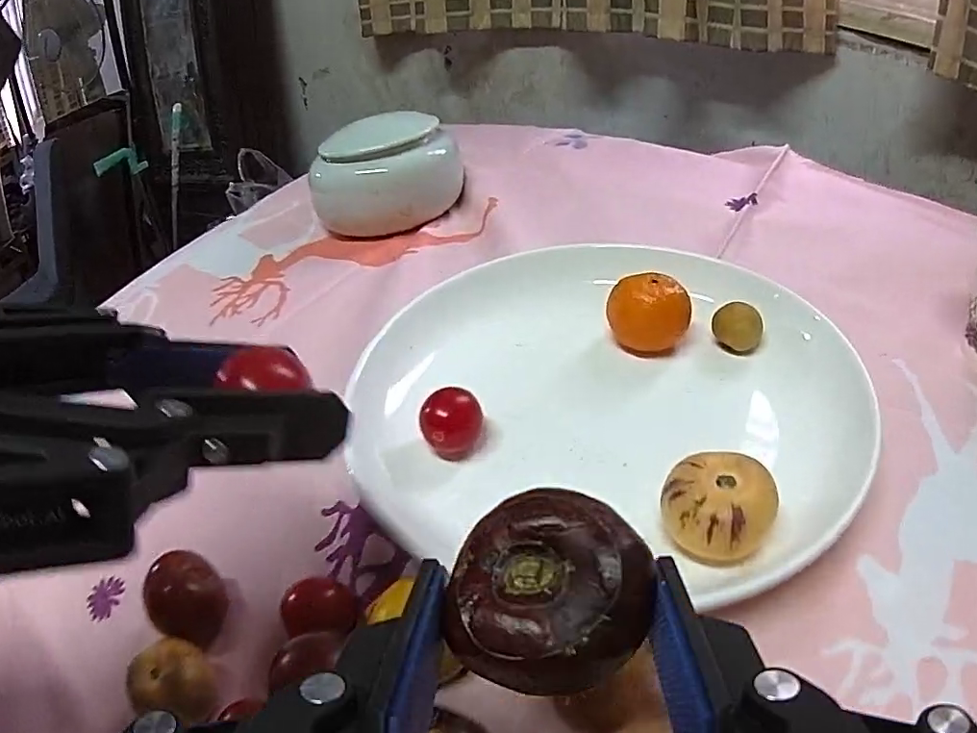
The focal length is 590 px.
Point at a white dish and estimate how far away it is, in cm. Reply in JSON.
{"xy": [599, 419], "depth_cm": 29.3}
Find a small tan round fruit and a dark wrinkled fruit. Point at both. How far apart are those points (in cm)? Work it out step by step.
Small tan round fruit: at (716, 497), depth ~ 21.0 cm
Dark wrinkled fruit: at (551, 593), depth ~ 10.6 cm
Gap in the image plane ~ 6.1 cm
Depth gap = 21.0 - 10.6 = 10.4 cm
Distance = sqrt(gap in the image plane**2 + depth gap**2) = sqrt(6.1**2 + 10.4**2) = 12.1 cm
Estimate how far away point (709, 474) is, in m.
0.22
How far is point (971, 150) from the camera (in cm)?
70.4
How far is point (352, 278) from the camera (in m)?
0.42
